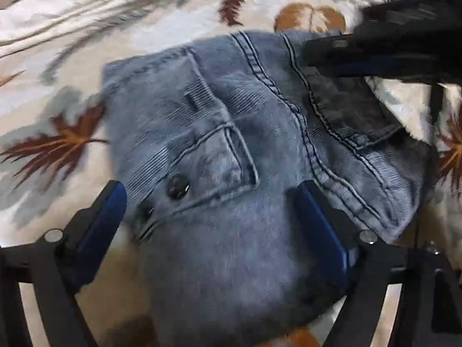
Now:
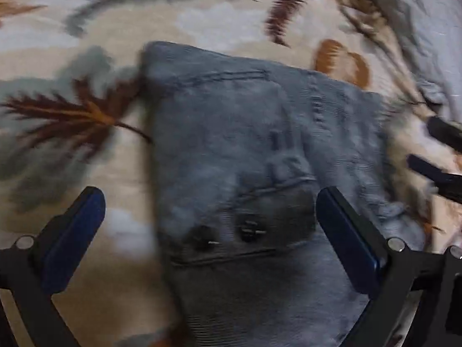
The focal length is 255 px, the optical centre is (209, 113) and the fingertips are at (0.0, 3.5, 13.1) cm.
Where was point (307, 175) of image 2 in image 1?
[226, 122]
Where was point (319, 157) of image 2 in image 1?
[248, 105]
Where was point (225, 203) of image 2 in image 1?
[162, 173]
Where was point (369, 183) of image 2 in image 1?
[337, 117]
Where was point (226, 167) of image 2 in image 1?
[160, 141]
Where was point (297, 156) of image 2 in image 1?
[219, 110]
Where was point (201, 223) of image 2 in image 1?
[145, 197]
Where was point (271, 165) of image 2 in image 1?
[193, 126]
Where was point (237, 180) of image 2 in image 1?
[167, 149]
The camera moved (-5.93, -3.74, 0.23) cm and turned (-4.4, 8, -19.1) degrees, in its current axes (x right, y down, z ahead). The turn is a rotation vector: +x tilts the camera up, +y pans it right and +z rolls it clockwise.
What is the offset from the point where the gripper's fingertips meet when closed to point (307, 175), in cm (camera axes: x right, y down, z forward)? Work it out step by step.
Match in image 1: (226, 122)
Lens distortion: small
Corrected for the turn = (226, 122) rotated by (4.4, -8, 19.1) degrees = (190, 102)
Parallax in x = 190 − 307 = -117 px
Pixels from centre = 190 − 209 = -19 px
Depth = (focal length × move right − pixels from centre × move ahead) ÷ parallax = (255 × (-5.93) − (-19) × 0.23) ÷ (-117) = (-1512.15 − (-4.37)) ÷ (-117) = -1507.78 ÷ (-117) = 12.9 cm
Right of the camera ≈ 5.4 cm
Down from the camera ≈ 3.4 cm
From the fingertips = (right, down, depth) − fingertips = (5.4, 3.4, 12.9) − (0.0, 3.5, 13.1) = (5.4, -0.1, -0.2) cm
Is that point where the fingertips would close? no
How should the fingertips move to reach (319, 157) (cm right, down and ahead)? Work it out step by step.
Match in image 1: (248, 105)
Lens distortion: too large to triangulate
Estimated depth ≈ 13.6 cm
Right of the camera ≈ 6.4 cm
Down from the camera ≈ 2.5 cm
From the fingertips = (right, down, depth) − fingertips = (6.4, 2.5, 13.6) − (0.0, 3.5, 13.1) = (6.4, -1.0, 0.5) cm
Is that point where the fingertips would close? no
